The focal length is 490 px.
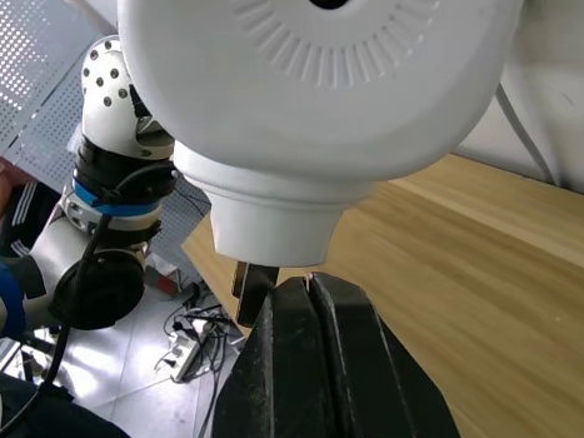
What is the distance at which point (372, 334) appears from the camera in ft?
0.245

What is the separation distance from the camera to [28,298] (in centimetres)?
31.2

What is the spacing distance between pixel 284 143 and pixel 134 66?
2.4cm

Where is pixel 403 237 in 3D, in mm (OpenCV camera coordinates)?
(105, 18, 471)

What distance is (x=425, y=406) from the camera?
6.5 centimetres

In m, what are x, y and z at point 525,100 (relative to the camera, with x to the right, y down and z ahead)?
(0.183, -0.092, 0.394)

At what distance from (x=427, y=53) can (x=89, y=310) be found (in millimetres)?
309

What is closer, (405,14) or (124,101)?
(405,14)

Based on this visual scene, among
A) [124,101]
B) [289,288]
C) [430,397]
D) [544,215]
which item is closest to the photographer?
[430,397]

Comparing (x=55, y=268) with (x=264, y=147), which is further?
(x=55, y=268)

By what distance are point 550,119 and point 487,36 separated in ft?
1.216

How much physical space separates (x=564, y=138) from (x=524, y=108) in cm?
3.9

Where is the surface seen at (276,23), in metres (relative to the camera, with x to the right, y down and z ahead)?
(-0.002, -0.027, 0.069)

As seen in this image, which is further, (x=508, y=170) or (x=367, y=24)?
(x=508, y=170)

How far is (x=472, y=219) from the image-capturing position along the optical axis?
0.436 metres

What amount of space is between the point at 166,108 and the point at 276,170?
0.73 inches

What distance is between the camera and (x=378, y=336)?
0.075 m

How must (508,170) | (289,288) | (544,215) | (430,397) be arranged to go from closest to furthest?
1. (430,397)
2. (289,288)
3. (544,215)
4. (508,170)

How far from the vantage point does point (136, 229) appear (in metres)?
0.328

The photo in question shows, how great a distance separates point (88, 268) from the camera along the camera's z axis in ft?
1.024

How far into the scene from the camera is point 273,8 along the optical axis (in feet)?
0.225

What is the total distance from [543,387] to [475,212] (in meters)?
0.166

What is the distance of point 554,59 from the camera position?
0.337 meters
